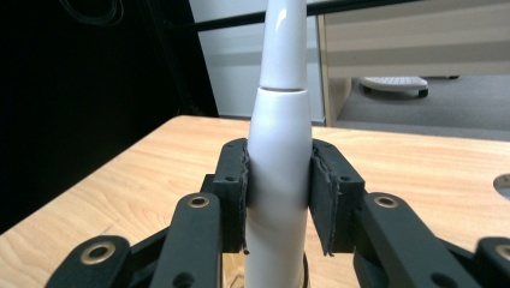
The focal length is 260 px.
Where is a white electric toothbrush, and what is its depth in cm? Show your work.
Location: (280, 129)
Edges: (248, 143), (310, 144)
Apparent size = sqrt((310 - 248)**2 + (144 - 143)**2) = 62 px
True size ~ 2.2 cm
Distance = focal length * true size / apparent size = 260 * 2.2 / 62 = 9.2 cm
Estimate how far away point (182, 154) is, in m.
0.429
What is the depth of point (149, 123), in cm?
140.9
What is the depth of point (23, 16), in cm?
91.9
